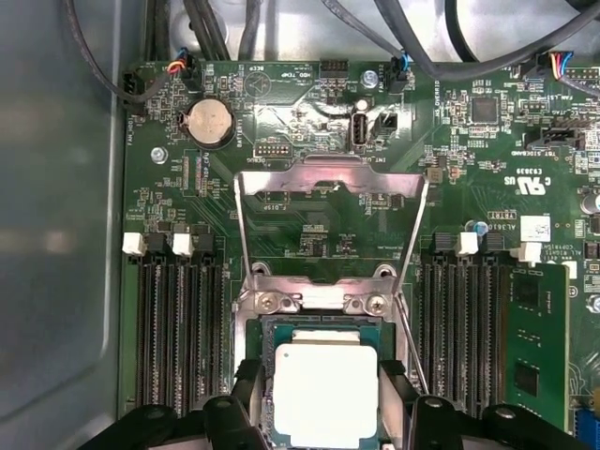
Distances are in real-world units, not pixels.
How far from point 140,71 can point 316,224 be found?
0.107 m

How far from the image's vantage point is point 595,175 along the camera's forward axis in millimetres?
163

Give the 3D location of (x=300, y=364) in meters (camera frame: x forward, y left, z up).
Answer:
(0.155, -0.001, -0.056)

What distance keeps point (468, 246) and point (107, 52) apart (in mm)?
169

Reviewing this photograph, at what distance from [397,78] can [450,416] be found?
0.127m

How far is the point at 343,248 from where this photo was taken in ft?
0.540

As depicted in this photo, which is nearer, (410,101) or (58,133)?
(58,133)

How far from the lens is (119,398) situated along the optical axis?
163 millimetres

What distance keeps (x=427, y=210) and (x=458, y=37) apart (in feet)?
0.267

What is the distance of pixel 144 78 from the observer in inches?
6.68

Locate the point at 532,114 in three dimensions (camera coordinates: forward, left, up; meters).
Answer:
(0.165, -0.105, 0.051)

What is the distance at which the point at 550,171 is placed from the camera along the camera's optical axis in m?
0.164

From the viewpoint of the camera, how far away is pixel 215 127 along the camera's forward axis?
0.530ft

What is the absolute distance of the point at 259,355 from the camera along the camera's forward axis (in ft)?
0.530

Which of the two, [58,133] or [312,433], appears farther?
[312,433]

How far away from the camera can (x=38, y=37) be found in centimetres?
11.7

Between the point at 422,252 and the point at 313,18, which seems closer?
the point at 422,252

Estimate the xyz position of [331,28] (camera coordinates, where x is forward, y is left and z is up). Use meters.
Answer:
(0.182, -0.017, 0.099)

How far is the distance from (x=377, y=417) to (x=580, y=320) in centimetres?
9.9

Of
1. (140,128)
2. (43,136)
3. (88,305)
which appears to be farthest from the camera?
(140,128)

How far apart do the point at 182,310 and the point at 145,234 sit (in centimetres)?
3.8

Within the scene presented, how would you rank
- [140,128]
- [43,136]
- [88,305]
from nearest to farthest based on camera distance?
[43,136], [88,305], [140,128]

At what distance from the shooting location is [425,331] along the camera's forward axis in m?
0.161
